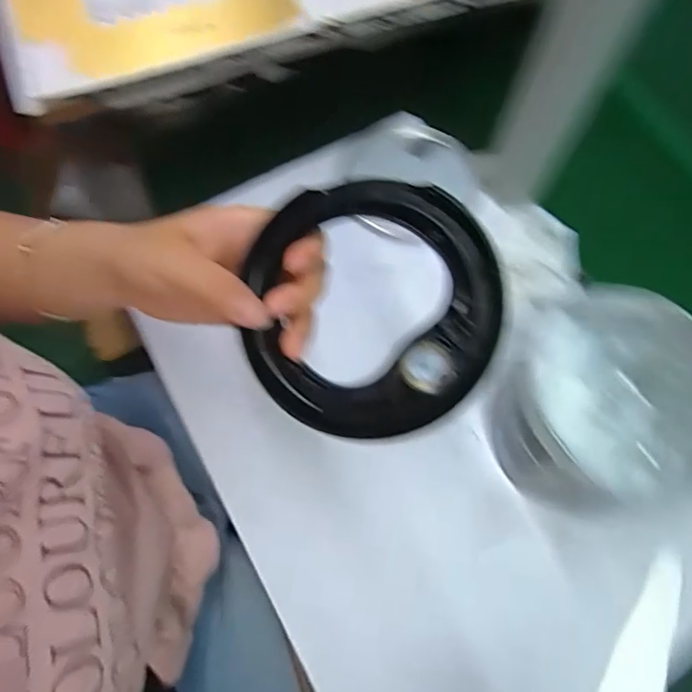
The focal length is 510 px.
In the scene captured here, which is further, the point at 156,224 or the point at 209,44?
the point at 209,44

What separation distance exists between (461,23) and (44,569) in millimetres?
537

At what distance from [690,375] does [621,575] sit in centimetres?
13.9

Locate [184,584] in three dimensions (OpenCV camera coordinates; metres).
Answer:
(-0.130, 0.192, 0.439)

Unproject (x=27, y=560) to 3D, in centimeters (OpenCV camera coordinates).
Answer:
(-14.0, 9.3, 23.8)

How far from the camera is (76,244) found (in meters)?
0.309

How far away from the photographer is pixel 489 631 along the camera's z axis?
0.354 metres

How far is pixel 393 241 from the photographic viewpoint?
45.3 centimetres

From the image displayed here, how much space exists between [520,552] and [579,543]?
1.56 inches

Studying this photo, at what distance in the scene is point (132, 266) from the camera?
268 mm

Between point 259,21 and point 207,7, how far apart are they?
4.1 centimetres

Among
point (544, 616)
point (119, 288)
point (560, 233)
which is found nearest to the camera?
point (119, 288)

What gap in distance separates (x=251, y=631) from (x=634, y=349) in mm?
427

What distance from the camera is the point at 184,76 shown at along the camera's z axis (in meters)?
0.394

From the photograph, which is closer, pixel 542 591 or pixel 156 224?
pixel 156 224

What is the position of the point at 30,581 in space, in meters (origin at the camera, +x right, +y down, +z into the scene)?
(-0.137, 0.101, 0.236)

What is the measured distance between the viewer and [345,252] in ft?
1.493

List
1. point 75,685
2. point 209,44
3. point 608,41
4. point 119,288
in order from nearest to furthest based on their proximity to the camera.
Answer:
point 75,685 → point 119,288 → point 209,44 → point 608,41

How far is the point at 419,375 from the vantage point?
0.259 meters

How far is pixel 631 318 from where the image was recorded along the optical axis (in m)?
0.335

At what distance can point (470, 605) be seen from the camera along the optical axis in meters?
0.362

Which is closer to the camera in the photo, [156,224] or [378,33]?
[156,224]

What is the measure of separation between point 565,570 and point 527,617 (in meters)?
0.040
